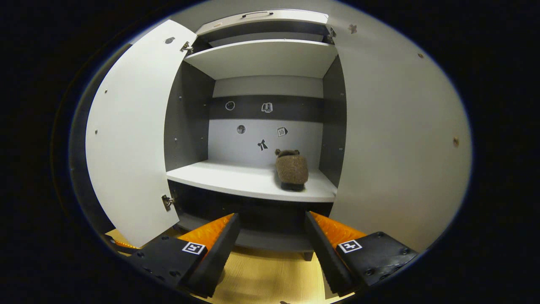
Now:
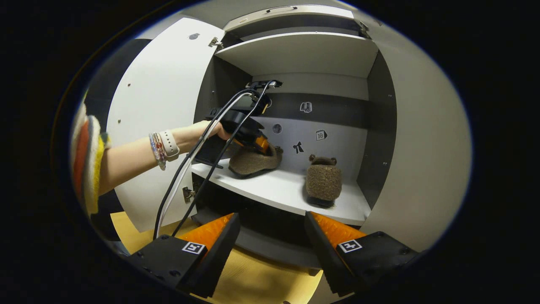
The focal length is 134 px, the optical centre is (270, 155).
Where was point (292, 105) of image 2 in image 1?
[254, 106]
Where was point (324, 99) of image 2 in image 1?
[283, 99]
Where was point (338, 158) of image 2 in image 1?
[300, 150]
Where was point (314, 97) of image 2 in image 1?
[274, 98]
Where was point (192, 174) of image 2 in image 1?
[168, 181]
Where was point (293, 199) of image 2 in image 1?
[269, 187]
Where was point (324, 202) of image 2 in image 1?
[296, 186]
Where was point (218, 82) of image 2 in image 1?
[184, 87]
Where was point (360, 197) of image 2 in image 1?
[325, 180]
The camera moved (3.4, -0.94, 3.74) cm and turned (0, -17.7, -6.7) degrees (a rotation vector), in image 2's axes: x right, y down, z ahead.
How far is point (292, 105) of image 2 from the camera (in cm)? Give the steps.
Match in image 1: (254, 106)
Lens distortion: too large to triangulate
Estimated depth ≈ 47.6 cm
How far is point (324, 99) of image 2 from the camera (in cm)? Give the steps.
Match in image 1: (283, 99)
Lens distortion: too large to triangulate
Estimated depth ≈ 42.2 cm
